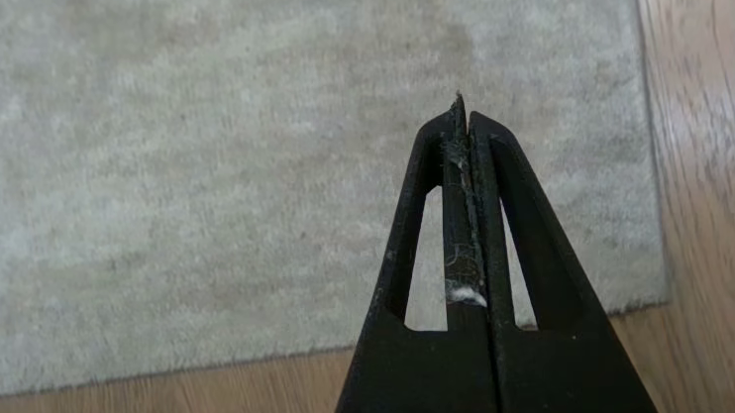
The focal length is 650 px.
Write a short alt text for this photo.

Black gripper above a pale rug on wooden flooring

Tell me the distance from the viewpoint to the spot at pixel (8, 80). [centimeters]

64.0 centimetres

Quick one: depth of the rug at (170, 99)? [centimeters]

62.1 centimetres

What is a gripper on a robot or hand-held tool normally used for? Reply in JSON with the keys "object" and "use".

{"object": "gripper", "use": "grasping and holding things"}

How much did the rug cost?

Can't tell from the photo.

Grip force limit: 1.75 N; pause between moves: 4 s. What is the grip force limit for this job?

1.75 N

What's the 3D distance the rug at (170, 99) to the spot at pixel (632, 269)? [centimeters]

45.8 centimetres

